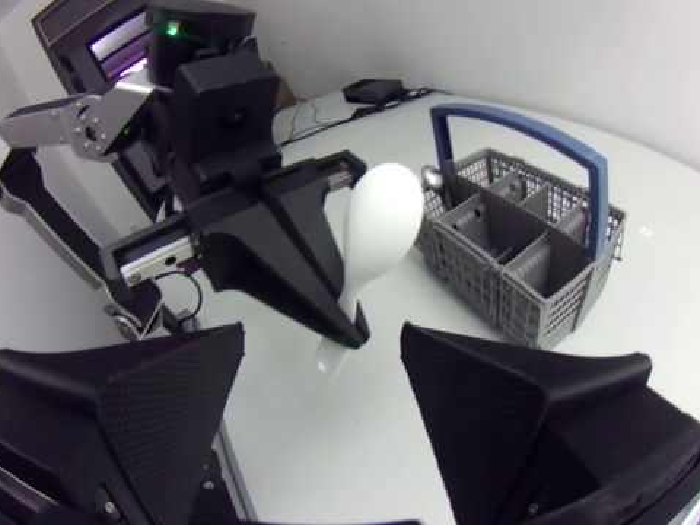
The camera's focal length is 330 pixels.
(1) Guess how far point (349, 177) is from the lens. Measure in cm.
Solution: 20.3 centimetres
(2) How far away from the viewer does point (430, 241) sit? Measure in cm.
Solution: 37.4 centimetres
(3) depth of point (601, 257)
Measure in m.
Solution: 0.226 metres
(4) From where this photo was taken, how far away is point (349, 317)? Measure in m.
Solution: 0.143 metres
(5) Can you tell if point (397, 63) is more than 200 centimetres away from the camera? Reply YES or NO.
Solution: NO
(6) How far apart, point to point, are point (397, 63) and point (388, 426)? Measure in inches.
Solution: 44.2 inches
